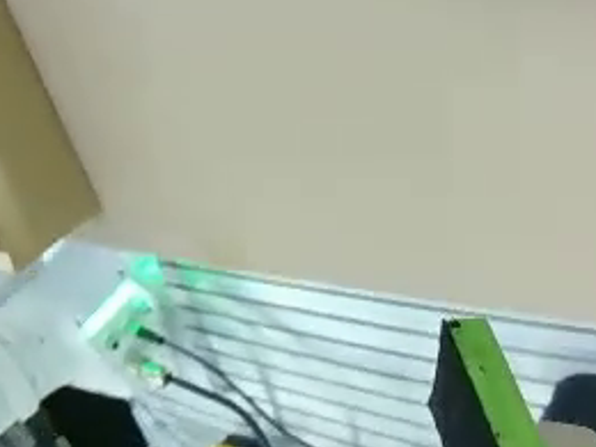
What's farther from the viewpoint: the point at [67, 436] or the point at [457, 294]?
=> point at [67, 436]
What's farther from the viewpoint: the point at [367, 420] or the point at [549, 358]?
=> point at [367, 420]
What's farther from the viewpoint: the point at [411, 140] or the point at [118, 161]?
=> point at [118, 161]
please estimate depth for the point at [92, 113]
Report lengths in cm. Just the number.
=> 53.4
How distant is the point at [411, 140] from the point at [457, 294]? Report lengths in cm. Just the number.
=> 9.1
